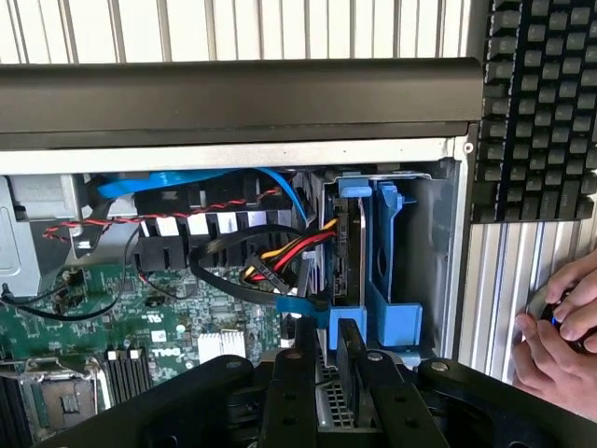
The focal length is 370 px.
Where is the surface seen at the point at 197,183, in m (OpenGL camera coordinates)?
(-0.065, 0.029, -0.235)

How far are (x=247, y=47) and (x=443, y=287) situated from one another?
25.8 centimetres

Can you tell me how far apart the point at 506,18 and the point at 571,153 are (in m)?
0.136

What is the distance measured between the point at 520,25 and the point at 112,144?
32.7cm

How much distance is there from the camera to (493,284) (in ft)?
1.303

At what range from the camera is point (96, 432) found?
7.2 cm

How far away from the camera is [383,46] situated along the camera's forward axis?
0.331 metres

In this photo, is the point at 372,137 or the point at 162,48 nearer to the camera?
the point at 372,137

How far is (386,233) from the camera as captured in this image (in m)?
0.236

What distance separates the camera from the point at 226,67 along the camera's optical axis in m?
0.168

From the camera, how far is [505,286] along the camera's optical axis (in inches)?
15.69

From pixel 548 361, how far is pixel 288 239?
1.036 ft

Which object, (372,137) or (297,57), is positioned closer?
(372,137)

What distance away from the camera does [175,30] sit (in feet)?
1.037

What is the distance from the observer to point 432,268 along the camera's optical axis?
0.754ft

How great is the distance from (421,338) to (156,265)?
0.617ft

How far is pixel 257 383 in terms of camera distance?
100mm

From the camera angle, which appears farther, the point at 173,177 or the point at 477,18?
the point at 477,18

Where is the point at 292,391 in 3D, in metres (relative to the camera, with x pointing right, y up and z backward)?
(-0.001, -0.038, -0.086)

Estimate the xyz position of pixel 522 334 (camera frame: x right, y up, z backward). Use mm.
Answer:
(251, -119, -405)

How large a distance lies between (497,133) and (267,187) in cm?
21.5
